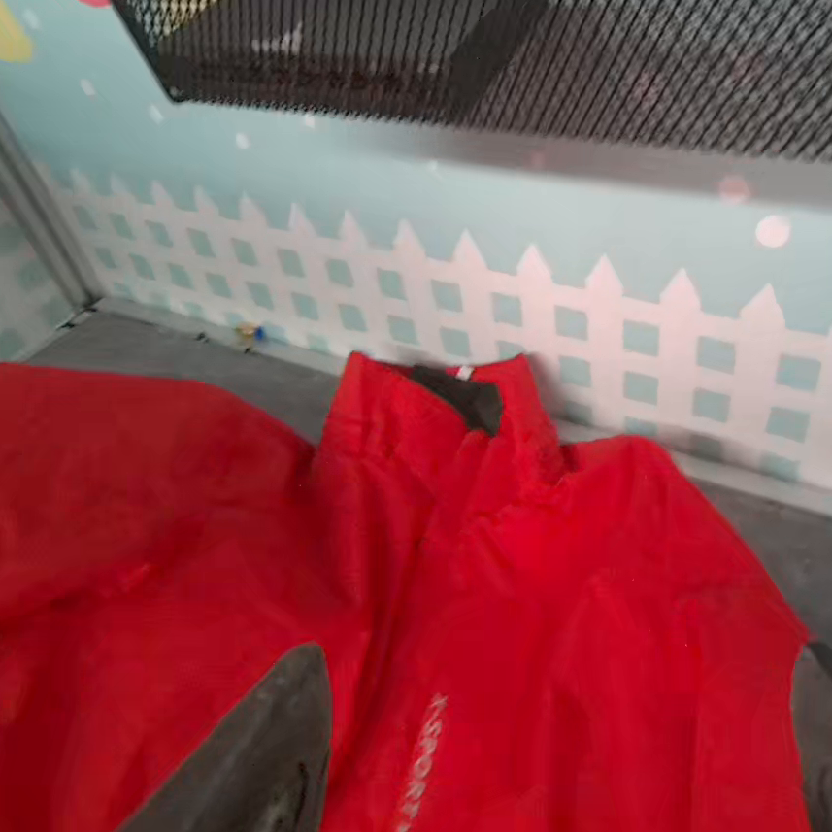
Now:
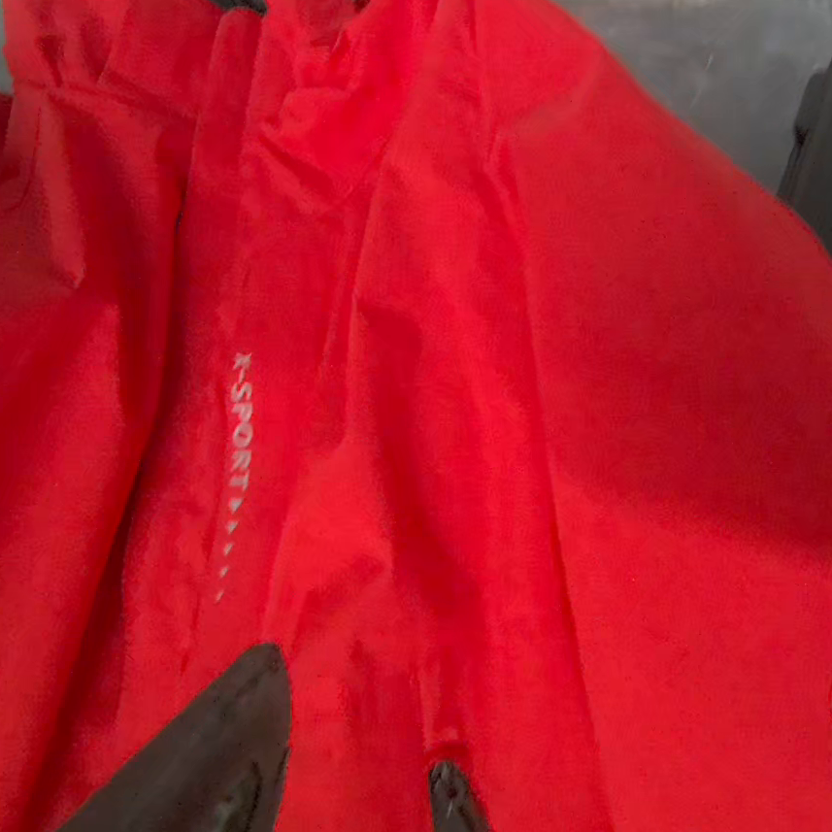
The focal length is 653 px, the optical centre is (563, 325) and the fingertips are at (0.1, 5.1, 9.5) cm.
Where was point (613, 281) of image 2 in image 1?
[758, 728]
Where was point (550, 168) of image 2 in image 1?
[718, 636]
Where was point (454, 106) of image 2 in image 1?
[641, 561]
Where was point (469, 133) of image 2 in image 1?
[650, 583]
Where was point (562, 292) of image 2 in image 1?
[721, 732]
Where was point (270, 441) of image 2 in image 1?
[444, 778]
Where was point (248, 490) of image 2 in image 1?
[415, 819]
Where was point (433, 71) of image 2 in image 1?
[628, 531]
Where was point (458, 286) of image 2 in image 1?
[627, 693]
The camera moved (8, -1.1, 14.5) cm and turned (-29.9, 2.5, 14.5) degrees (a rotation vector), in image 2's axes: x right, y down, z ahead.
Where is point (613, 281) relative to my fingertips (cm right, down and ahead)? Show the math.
Same point in image 1: (758, 728)
Lens distortion: small
With the camera's turn undone = (758, 728) rotated by (29.9, -2.5, -14.5) degrees = (744, 299)
Shift in x = 744 - 613 = 131 px
Pixels from centre = 744 - 563 = 181 px
Depth = (focal length * move right - pixels from centre * move ahead) / shift = (653 * 8 - 181 * 14.5) / 131 = (5224 - 2624.5) / 131 = 2599.5 / 131 = 19.8 cm
Right of the camera = (x - centre x) * depth / focal length = (613 - 563) * 19.8 / 653 = 1.5 cm
Down from the camera = (y - centre y) * depth / focal length = (281 - 325) * 19.8 / 653 = -1.3 cm
Offset = (right, down, depth) - fingertips = (1.5, -1.3, 19.8) - (0.1, 5.1, 9.5) = (1.4, -6.4, 10.3) cm
Would closing now pinch that exact spot? no
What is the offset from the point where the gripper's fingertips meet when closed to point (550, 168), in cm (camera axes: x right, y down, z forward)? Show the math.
Same point in image 1: (718, 636)
Lens distortion: small
With the camera's turn undone = (718, 636) rotated by (29.9, -2.5, -14.5) degrees = (701, 237)
Shift in x = 701 - 550 = 151 px
Pixels from centre = 701 - 563 = 138 px
Depth = (focal length * move right - pixels from centre * move ahead) / shift = (653 * 8 - 138 * 14.5) / 151 = (5224 - 2001) / 151 = 3223 / 151 = 21.3 cm
Right of the camera ~ -0.4 cm
Down from the camera ~ -4.8 cm
Offset = (right, down, depth) - fingertips = (-0.4, -4.8, 21.3) - (0.1, 5.1, 9.5) = (-0.5, -9.9, 11.8) cm
Would closing now pinch that exact spot? no
